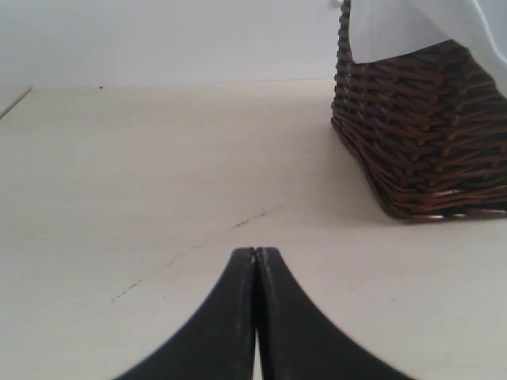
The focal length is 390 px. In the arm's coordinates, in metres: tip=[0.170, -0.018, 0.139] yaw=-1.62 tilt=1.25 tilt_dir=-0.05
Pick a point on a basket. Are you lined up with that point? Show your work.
Basket: pixel (428, 134)
Going straight down, the gripper lands: below the image
Gap right in the image: about 0.154 m
Gap up in the image: about 0.216 m
Image right, in the arm's axes = (cos(yaw), sin(yaw)) = (cos(-1.62), sin(-1.62)) = (-0.049, -0.999)
Image up, in the arm's axes = (-sin(yaw), cos(yaw)) = (0.999, -0.049)
Move = gap right * image right + gap up * image up = 0.154 * (-0.049, -0.999) + 0.216 * (0.999, -0.049) = (0.208, -0.164) m
Goal = tip + move = (0.170, -0.018) + (0.208, -0.164) = (0.378, -0.182) m
Distance to move = sqrt(0.208^2 + (-0.164)^2) = 0.265 m
Lined up (within 0.02 m)? 0.265 >= 0.02, so no
